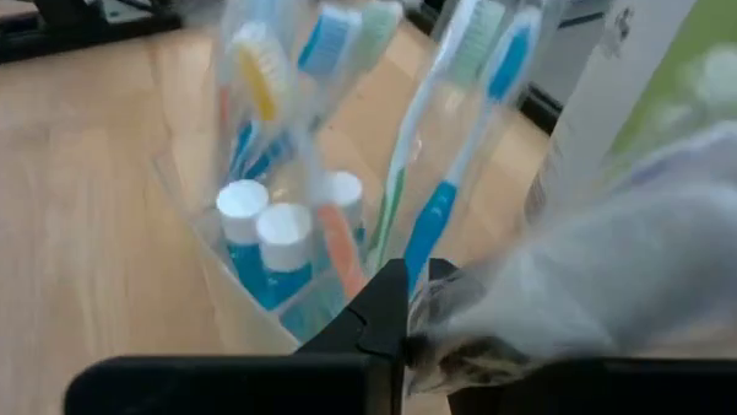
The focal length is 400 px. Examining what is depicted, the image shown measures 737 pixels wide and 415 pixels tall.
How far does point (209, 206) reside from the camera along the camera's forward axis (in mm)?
294

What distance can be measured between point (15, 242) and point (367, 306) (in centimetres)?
31.4

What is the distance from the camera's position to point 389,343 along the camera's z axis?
0.062 m

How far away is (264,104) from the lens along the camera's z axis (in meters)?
0.157

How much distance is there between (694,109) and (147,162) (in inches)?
13.88

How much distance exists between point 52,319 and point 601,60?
1.071 ft

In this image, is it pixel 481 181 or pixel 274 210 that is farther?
pixel 481 181

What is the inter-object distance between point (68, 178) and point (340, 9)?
293 millimetres

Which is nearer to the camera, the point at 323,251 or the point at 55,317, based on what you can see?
the point at 323,251

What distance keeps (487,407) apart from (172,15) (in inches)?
21.24

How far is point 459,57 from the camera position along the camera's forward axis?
133mm

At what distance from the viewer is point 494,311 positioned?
62mm

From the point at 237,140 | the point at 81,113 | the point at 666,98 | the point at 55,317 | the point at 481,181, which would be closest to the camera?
the point at 666,98

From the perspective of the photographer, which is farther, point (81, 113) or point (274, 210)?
point (81, 113)

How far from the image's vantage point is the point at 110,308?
0.243 m

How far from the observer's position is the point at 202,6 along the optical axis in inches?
18.98

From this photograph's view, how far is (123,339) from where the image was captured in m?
0.230

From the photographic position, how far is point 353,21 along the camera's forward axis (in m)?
0.140

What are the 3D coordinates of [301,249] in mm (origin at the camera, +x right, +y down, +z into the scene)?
(-27, 17, 158)

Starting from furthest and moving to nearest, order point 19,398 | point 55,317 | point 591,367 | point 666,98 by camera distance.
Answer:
1. point 55,317
2. point 19,398
3. point 666,98
4. point 591,367

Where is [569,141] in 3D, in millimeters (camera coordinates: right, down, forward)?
(103, -34, 200)

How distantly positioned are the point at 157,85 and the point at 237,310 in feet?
0.909

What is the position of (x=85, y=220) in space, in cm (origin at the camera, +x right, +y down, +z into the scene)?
(-20.4, 0.9, 28.8)
